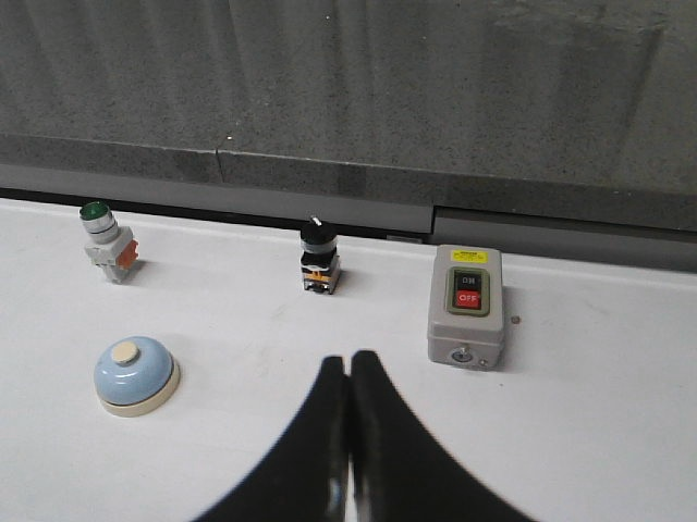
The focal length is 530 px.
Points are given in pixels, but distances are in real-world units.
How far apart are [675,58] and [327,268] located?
0.55 meters

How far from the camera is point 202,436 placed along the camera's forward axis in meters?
0.41

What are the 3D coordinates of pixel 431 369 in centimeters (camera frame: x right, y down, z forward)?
(7.2, 10.1, 44.6)

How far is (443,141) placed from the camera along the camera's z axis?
54.4cm

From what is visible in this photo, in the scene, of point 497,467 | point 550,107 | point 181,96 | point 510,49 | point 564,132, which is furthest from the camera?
point 510,49

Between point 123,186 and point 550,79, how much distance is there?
0.52 m

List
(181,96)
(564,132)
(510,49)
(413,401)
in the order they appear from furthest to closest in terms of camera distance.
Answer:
(510,49)
(181,96)
(564,132)
(413,401)

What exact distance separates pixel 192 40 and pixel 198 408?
0.57 meters

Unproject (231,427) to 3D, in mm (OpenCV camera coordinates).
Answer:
(-87, 137, 411)

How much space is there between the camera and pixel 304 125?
578mm

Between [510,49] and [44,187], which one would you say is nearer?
[44,187]

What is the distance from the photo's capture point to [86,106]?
626mm

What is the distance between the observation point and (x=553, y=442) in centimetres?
39.4

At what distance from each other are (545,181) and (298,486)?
0.47 metres

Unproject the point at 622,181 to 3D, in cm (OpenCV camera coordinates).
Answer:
(24.6, -6.0, 47.9)

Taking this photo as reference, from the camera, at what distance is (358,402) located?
9.0 cm

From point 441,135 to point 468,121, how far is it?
1.73 inches

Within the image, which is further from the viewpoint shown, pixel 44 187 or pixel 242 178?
pixel 44 187

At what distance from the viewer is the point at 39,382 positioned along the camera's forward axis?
17.61 inches

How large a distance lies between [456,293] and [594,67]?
1.351 feet

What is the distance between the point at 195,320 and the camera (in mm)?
497

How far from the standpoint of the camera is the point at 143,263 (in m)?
0.56

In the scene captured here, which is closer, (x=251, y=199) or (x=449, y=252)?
(x=449, y=252)
